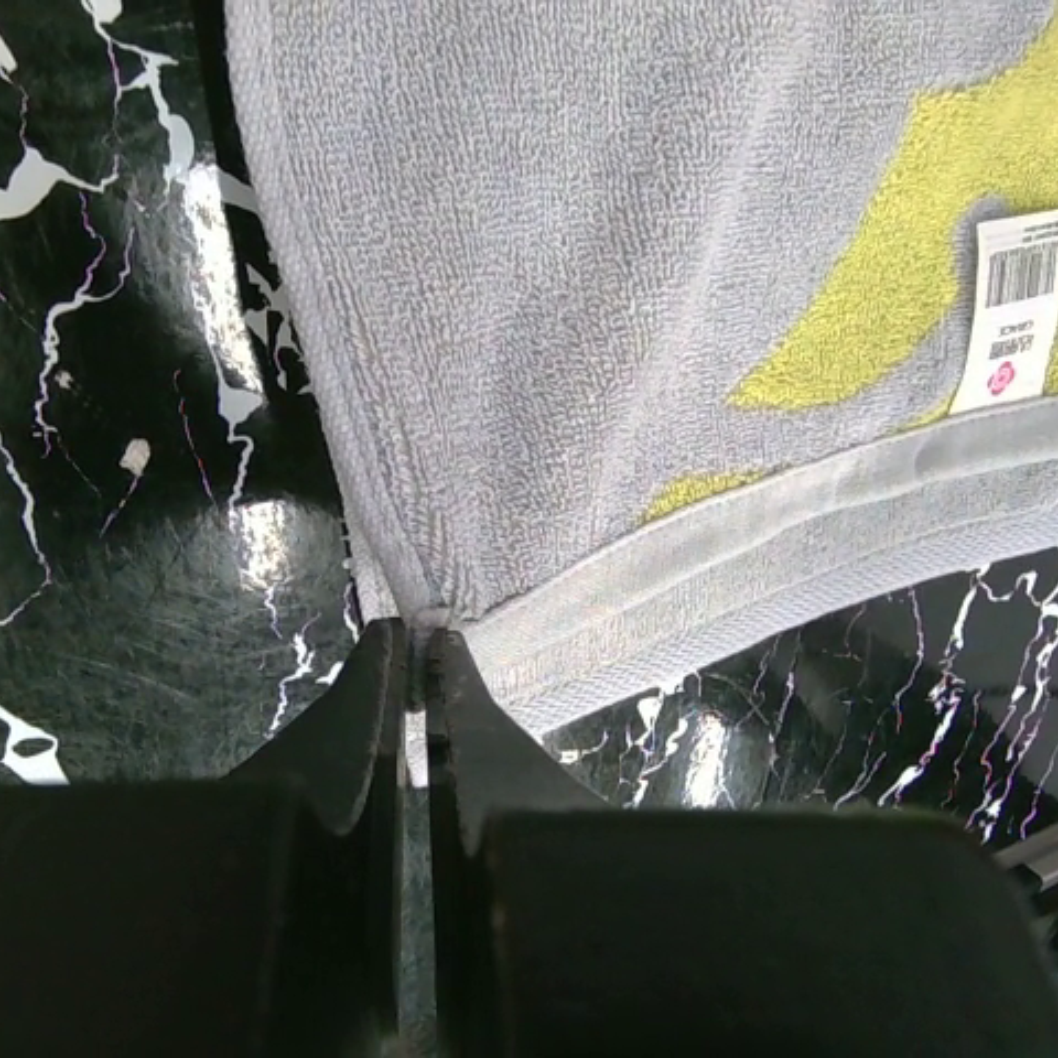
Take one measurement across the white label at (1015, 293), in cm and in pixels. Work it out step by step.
Real span ≈ 4.8 cm
Edge pixels: (999, 402), (1028, 215)
Span in the image = √((1028 − 999)² + (402 − 215)²) = 189 px
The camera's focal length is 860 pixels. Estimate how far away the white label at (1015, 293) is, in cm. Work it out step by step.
Distance from the camera = focal length × real span / span in the image = 860 × 4.8 / 189 = 21.8 cm
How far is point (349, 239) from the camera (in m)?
0.150
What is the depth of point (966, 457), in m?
0.234
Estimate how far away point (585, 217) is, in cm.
16.2
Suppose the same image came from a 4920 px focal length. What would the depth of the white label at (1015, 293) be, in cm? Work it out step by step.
Distance from the camera = focal length × real span / span in the image = 4920 × 4.8 / 189 = 125.0 cm
